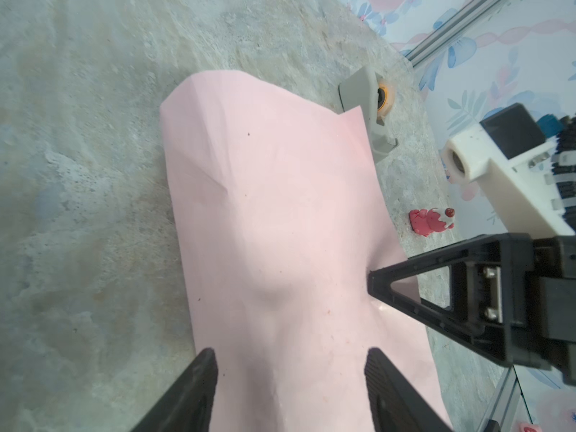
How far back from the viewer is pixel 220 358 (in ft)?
0.400

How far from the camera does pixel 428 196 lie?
1.561 ft

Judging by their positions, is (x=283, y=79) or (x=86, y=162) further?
(x=283, y=79)

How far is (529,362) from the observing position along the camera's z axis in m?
0.123

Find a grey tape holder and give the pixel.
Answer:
[365,98]

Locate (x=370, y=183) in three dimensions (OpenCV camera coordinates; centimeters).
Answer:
(6.8, -2.5, 19.7)

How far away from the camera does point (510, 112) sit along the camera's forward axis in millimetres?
153

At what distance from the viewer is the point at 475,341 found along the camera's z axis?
0.137 meters

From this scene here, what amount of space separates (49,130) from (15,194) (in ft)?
0.129

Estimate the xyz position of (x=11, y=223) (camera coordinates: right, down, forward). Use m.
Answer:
(-0.139, 0.003, 0.125)

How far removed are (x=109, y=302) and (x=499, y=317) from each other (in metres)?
0.217

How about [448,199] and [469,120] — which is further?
[469,120]

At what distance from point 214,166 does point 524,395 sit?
779mm

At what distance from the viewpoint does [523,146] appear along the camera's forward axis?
0.483 feet

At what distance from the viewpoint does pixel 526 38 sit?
1.667 ft

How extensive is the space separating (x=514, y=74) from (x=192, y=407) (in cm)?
77.5

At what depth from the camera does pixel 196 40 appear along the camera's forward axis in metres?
0.225
